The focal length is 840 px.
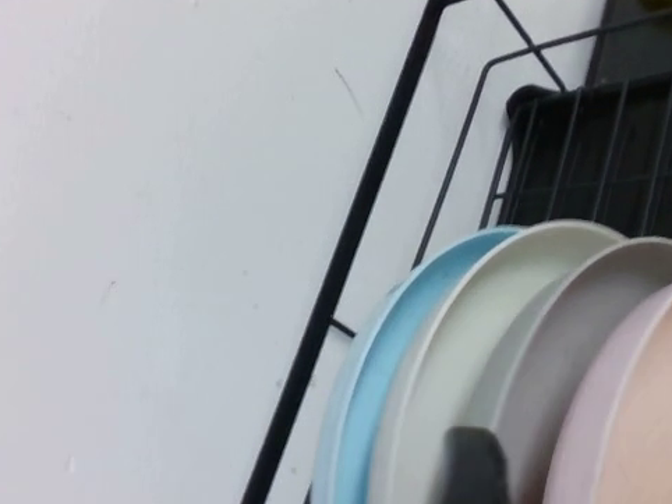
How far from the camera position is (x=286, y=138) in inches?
17.01

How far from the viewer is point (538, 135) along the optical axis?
0.569 meters

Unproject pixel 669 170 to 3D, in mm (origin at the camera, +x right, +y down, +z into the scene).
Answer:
(195, -47, 490)

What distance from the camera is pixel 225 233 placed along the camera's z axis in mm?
397

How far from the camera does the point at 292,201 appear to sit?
43.2cm

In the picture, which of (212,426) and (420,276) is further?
(212,426)

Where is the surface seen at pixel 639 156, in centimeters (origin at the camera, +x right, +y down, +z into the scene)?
(18.4, -5.8, 51.2)

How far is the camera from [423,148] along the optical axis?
511mm

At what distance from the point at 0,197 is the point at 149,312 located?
0.256ft

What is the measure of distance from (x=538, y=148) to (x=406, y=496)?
360 mm

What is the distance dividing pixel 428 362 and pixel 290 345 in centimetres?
16.4

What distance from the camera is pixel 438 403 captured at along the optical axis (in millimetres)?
263

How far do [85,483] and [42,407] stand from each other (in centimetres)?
3.7

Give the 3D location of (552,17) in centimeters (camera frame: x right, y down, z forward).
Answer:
(15.2, -16.5, 59.8)

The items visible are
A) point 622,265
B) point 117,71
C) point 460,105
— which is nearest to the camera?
point 622,265

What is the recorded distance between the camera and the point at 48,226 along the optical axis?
0.328 m

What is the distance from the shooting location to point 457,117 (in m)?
0.537

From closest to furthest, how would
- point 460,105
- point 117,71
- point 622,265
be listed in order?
point 622,265 → point 117,71 → point 460,105

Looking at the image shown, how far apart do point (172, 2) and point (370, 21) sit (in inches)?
5.48

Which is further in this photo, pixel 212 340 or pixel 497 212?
pixel 497 212

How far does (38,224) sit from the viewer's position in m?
0.325

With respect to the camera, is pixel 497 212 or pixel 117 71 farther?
pixel 497 212
